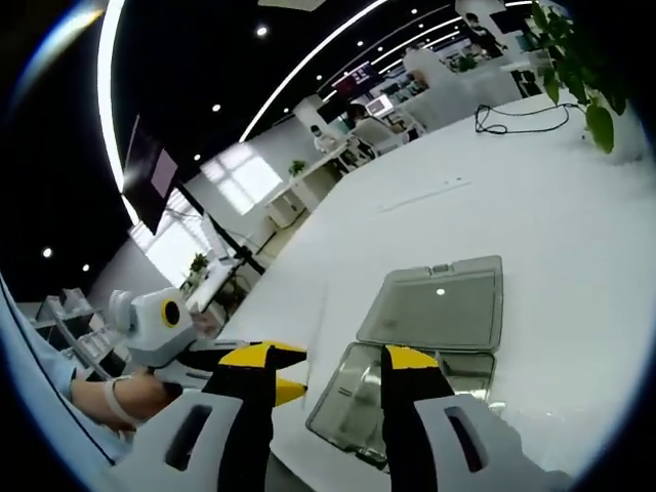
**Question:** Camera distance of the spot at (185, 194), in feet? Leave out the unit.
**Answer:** 2.8

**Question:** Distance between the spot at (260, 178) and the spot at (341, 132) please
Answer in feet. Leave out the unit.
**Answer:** 7.8

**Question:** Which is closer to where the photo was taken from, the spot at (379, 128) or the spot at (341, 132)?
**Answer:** spot at (379, 128)

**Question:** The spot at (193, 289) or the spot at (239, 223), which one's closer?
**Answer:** spot at (193, 289)

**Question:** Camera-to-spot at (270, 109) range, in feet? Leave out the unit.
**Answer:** 14.4

